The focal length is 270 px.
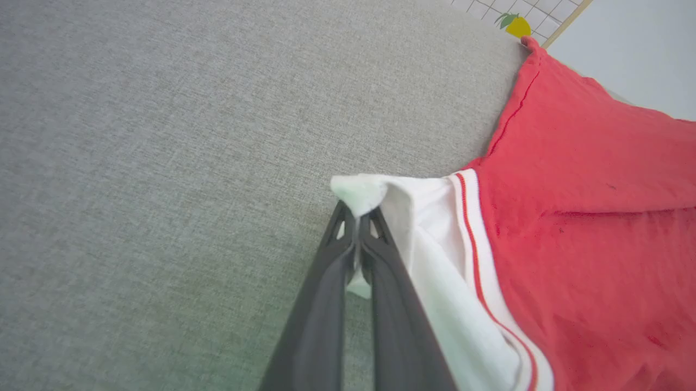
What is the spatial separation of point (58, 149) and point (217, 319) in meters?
0.11

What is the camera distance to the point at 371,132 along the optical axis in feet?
0.54

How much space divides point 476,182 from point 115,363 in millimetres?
189

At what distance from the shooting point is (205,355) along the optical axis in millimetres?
100

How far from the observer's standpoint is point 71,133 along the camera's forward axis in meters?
0.12

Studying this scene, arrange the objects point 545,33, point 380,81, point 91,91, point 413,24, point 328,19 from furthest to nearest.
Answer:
point 545,33
point 413,24
point 328,19
point 380,81
point 91,91

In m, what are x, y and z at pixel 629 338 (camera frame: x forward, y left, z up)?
(0.137, -0.159, -0.087)

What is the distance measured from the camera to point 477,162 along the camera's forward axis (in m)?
0.17

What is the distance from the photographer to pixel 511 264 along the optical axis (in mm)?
139

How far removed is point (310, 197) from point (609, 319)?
18.3 centimetres

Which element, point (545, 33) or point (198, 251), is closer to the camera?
point (198, 251)

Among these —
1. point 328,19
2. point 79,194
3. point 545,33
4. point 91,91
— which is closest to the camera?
point 79,194

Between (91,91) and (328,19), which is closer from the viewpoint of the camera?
(91,91)

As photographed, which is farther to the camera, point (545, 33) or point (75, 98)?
point (545, 33)

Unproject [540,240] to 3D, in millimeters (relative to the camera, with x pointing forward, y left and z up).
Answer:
(156, -117, -34)

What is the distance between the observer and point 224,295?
10.8cm

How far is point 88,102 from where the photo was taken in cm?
12.7

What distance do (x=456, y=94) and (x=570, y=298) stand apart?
6.05 inches

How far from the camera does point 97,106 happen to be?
0.418 feet

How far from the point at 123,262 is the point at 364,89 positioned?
0.16 m

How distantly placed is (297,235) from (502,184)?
0.422 feet

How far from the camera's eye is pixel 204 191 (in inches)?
4.83

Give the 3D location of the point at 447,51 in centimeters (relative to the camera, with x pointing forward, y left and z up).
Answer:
(23.3, -9.0, 11.9)
